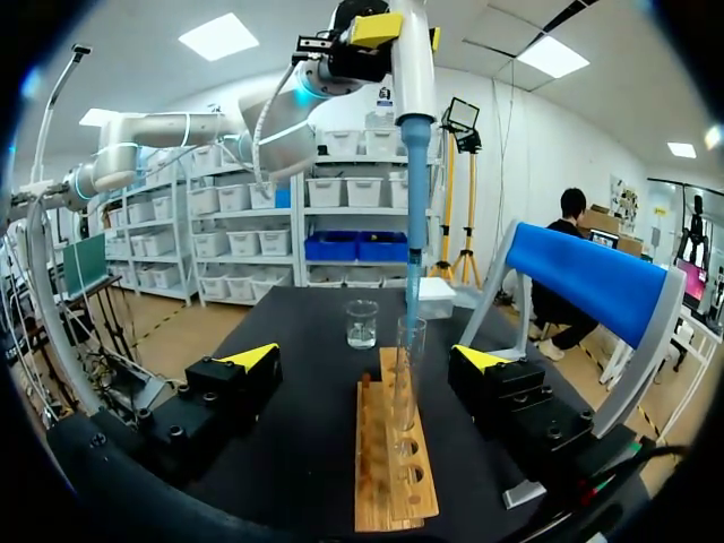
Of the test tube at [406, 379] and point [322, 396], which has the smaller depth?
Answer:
The test tube at [406, 379] is closer.
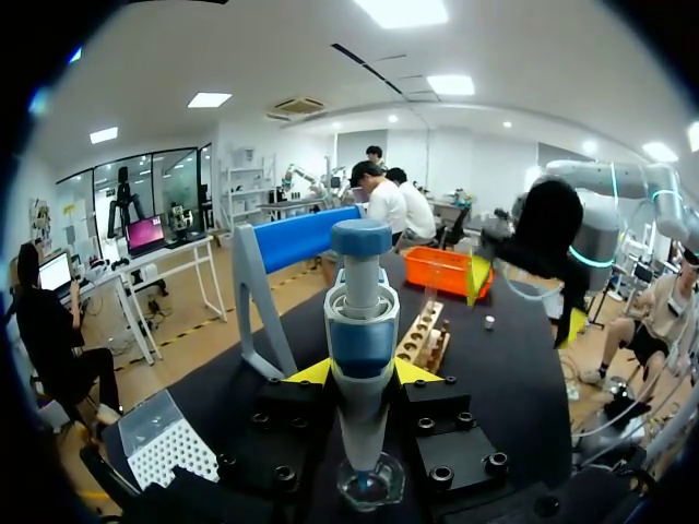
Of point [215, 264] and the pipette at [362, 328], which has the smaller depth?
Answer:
The pipette at [362, 328] is closer.
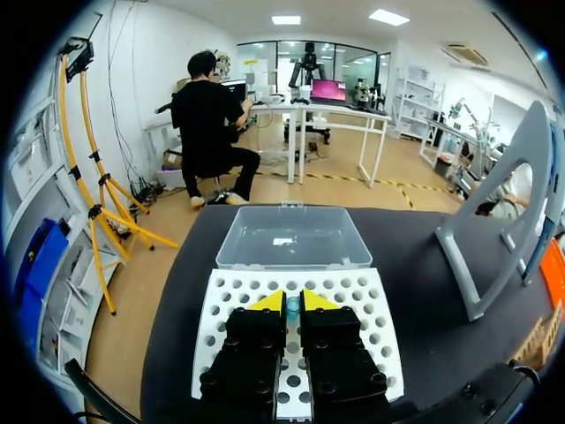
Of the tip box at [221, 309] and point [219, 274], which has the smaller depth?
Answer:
The tip box at [221, 309] is closer.
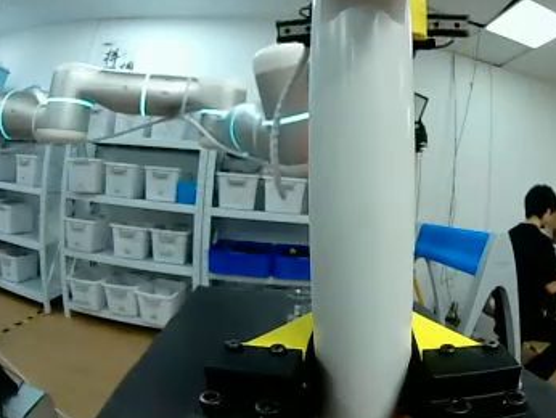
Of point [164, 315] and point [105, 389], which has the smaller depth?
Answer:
Point [105, 389] is closer.
